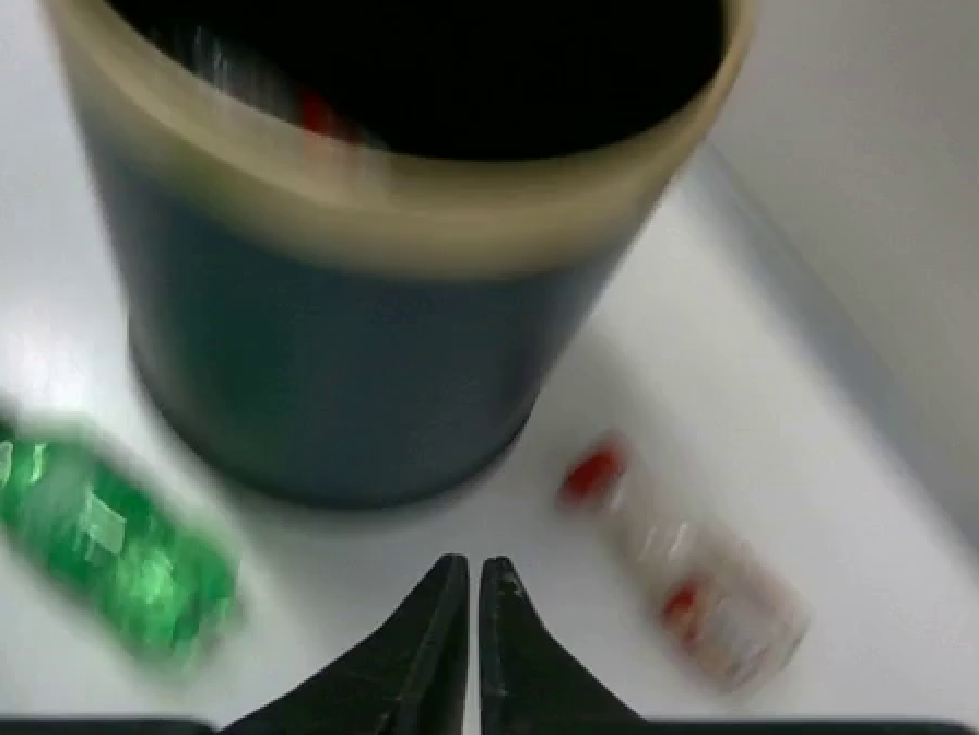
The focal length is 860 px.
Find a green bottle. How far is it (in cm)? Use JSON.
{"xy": [77, 517], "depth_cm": 35.5}
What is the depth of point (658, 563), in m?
0.470
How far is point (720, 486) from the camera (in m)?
0.495
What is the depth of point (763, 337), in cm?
53.8
